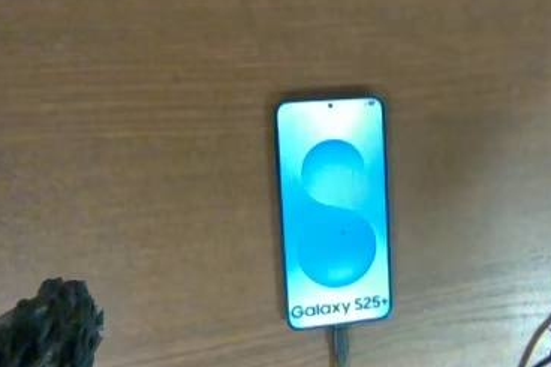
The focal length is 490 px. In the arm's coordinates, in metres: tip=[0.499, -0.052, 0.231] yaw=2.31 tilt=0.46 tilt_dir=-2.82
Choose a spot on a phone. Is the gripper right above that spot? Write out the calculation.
Phone: at (330, 131)
Where the gripper would land: (255, 171)
Offset right in the image: about 0.049 m
Offset up in the image: about 0.028 m
Image right, in the arm's axes = (cos(yaw), sin(yaw)) = (cos(2.31), sin(2.31)) = (-0.674, 0.739)
Image up, in the arm's axes = (-sin(yaw), cos(yaw)) = (-0.739, -0.674)
Move = offset right * image right + offset up * image up = 0.049 * (-0.674, 0.739) + 0.028 * (-0.739, -0.674) = (-0.054, 0.017) m
Target = tip + move = (0.499, -0.052) + (-0.054, 0.017) = (0.445, -0.035) m
Distance to move = sqrt((-0.054)^2 + 0.017^2) = 0.057 m
Lined up (within 0.02 m)? 0.057 >= 0.02, so no
